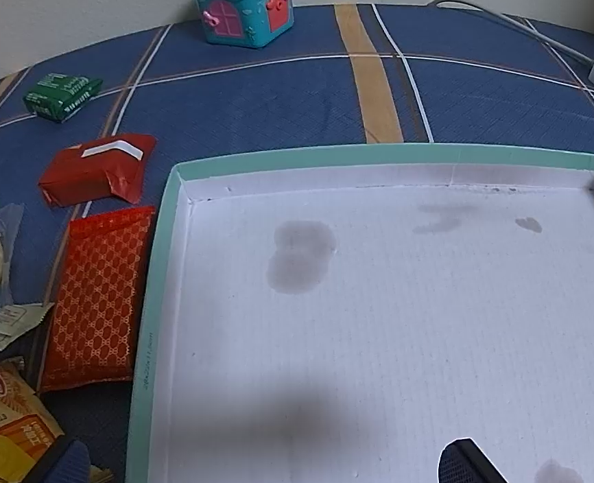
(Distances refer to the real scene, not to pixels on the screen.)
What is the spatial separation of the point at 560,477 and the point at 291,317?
0.513 feet

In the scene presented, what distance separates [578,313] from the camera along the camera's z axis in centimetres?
19.6

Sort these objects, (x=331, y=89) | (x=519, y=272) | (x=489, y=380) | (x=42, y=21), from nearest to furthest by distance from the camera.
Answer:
(x=489, y=380) → (x=519, y=272) → (x=331, y=89) → (x=42, y=21)

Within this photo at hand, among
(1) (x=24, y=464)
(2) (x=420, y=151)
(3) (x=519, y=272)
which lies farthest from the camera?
(2) (x=420, y=151)

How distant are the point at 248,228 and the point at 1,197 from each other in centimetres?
22.6

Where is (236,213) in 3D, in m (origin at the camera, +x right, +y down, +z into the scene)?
(-0.035, -0.017, 0.250)

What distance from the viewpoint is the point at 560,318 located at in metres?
0.196

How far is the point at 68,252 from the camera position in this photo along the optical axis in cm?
23.7

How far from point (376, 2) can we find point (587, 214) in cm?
35.8

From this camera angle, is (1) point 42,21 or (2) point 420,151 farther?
(1) point 42,21

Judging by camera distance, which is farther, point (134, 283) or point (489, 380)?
point (134, 283)

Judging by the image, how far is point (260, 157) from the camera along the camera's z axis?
0.240 meters

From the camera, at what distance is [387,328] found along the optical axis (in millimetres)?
199

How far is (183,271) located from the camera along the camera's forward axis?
22.6 centimetres

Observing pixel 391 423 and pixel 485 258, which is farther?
pixel 485 258

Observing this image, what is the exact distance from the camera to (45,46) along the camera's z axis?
1.490 feet

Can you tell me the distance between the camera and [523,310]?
0.656 feet

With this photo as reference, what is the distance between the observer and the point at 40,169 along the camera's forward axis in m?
0.305

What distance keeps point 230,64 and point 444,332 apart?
11.91 inches

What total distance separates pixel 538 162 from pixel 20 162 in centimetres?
40.8

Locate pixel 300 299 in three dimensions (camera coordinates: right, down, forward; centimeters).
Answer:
(0.2, 2.9, 21.2)

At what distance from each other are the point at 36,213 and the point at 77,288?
10.3 centimetres

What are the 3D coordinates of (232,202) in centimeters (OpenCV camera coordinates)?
(-3.9, -2.4, 25.5)
